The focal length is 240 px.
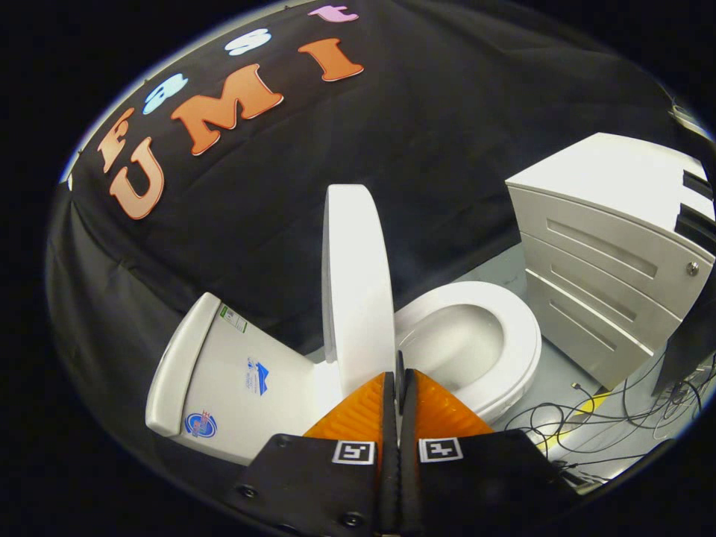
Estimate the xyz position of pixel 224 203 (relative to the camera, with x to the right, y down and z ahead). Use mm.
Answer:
(-524, -284, 815)

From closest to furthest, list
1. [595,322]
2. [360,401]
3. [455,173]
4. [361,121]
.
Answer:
1. [360,401]
2. [595,322]
3. [361,121]
4. [455,173]

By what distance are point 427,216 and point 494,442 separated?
1018mm

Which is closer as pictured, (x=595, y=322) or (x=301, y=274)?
(x=595, y=322)

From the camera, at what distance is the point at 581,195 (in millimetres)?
220

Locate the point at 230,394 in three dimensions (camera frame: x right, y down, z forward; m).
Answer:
(-0.210, 0.215, 0.292)

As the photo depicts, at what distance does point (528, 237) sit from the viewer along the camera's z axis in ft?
1.315

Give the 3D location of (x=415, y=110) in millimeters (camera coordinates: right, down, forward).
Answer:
(185, -701, 727)

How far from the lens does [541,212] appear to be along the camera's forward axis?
1.046 feet

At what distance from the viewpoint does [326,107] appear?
0.687 meters

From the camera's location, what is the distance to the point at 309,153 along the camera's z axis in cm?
77.6

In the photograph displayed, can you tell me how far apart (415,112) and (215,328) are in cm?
99.3

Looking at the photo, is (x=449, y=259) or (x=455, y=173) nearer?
(x=455, y=173)

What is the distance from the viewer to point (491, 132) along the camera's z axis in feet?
2.516

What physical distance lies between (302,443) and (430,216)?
103.2cm

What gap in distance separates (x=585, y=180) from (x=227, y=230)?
1092 mm

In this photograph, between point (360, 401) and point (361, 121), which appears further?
point (361, 121)

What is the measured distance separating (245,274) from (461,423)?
1.084 m

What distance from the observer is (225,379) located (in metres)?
0.312

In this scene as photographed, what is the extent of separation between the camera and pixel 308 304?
3.834 ft

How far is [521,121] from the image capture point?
697 millimetres

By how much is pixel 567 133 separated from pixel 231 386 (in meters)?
1.590

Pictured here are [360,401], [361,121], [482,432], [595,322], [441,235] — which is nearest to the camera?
[482,432]
